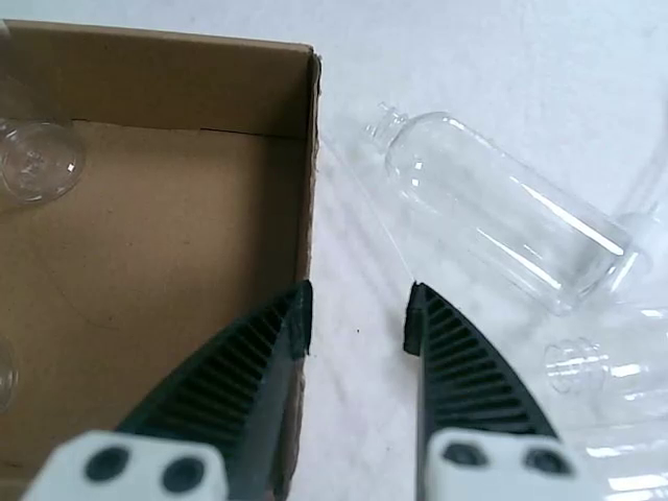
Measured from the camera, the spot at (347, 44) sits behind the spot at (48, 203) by 59 millimetres.
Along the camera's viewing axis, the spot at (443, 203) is 222 millimetres out.
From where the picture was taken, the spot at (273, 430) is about 105 millimetres away.
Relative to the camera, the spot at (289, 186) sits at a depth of 217 millimetres.
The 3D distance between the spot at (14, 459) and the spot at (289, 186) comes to 146 millimetres.
